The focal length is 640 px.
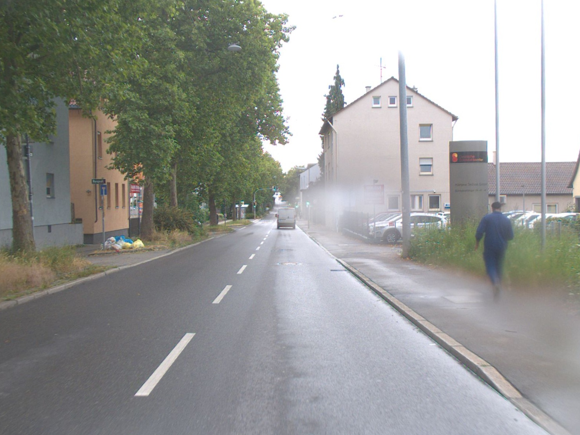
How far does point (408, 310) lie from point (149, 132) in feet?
58.8

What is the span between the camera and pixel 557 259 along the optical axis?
11607mm

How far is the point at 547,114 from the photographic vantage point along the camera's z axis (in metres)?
14.1

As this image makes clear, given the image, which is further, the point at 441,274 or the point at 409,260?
the point at 409,260

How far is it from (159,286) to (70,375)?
7.81 metres

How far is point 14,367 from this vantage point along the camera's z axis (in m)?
6.66

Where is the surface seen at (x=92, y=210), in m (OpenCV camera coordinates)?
(-12.00, -0.41, 38.79)

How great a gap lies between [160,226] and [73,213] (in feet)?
15.6

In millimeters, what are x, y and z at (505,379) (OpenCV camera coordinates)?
(1991, 1428, 5838)

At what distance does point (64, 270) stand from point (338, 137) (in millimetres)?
42170

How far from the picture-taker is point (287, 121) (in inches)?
2506

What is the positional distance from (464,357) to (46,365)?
445 cm

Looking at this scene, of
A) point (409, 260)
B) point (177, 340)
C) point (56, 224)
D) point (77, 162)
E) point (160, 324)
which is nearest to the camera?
point (177, 340)

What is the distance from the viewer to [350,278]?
54.3ft

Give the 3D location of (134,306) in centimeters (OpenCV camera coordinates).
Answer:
(-269, 147, 1111)

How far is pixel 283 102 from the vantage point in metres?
61.0

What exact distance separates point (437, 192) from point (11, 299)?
48115 millimetres

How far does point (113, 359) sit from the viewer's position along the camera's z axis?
6.96m

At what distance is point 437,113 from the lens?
55.4 m

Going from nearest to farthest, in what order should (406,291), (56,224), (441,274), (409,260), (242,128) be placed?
(406,291) < (441,274) < (409,260) < (56,224) < (242,128)

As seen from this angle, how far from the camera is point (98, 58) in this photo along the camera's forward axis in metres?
15.1

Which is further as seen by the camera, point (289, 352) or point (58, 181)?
point (58, 181)

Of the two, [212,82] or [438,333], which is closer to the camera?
[438,333]
